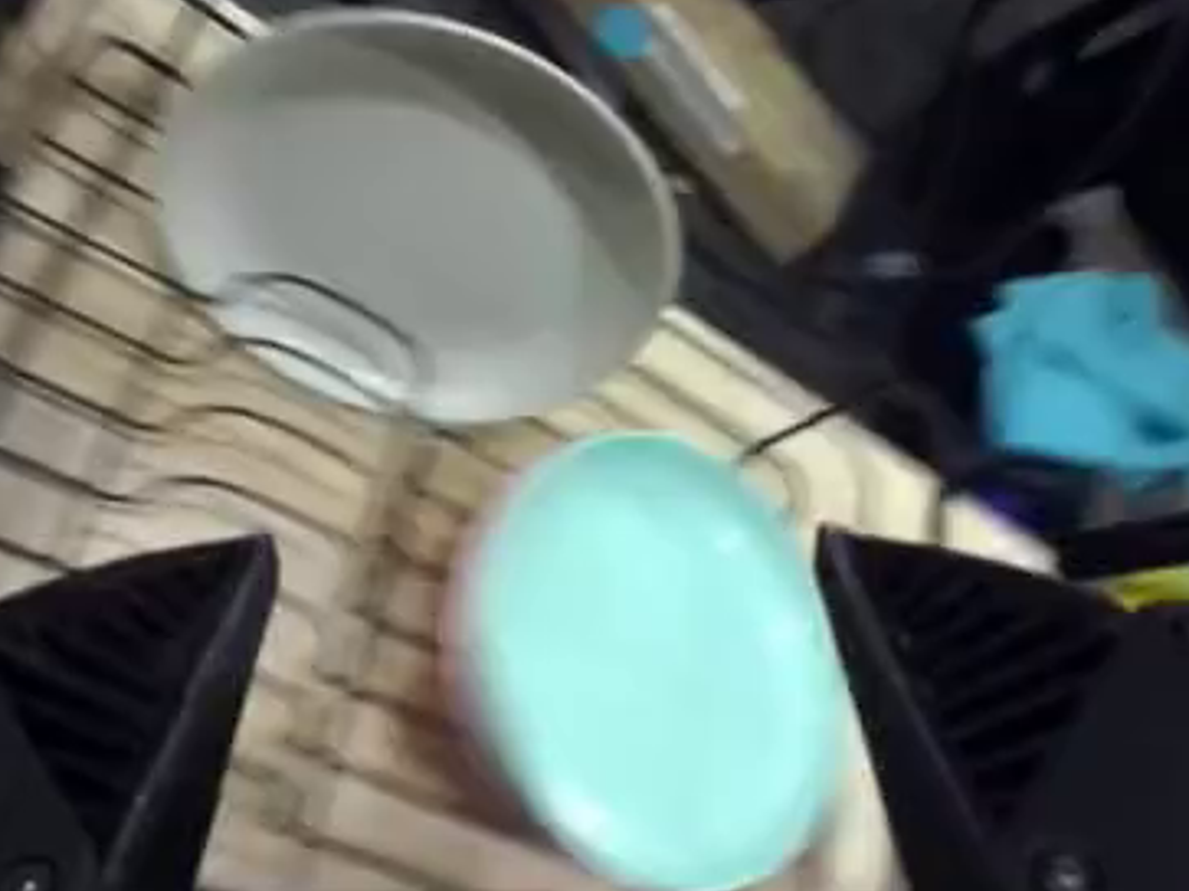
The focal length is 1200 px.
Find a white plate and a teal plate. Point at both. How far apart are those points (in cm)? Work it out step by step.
White plate: at (401, 168), depth ~ 42.2 cm
Teal plate: at (646, 682), depth ~ 46.7 cm
Gap across the image ~ 21.1 cm
Depth gap = 46.7 - 42.2 = 4.5 cm
Total distance = sqrt(gap across the image**2 + depth gap**2) = sqrt(21.1**2 + 4.5**2) = 21.6 cm
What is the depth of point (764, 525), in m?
0.50
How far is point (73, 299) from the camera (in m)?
0.43
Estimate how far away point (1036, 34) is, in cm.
261.7
